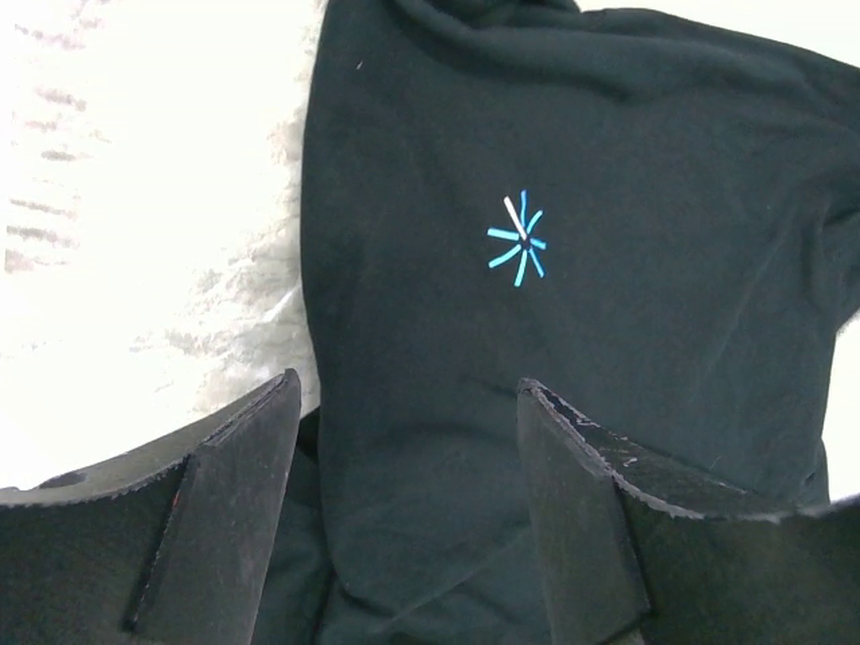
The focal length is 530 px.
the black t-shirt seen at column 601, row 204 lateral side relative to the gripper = right
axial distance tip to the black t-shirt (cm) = 19.2
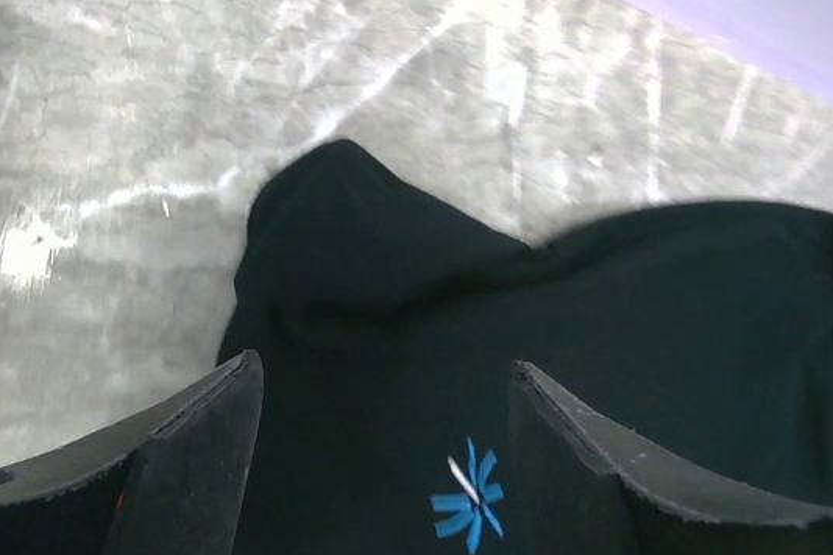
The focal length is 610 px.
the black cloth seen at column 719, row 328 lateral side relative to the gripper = right
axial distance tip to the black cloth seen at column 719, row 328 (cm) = 15.4
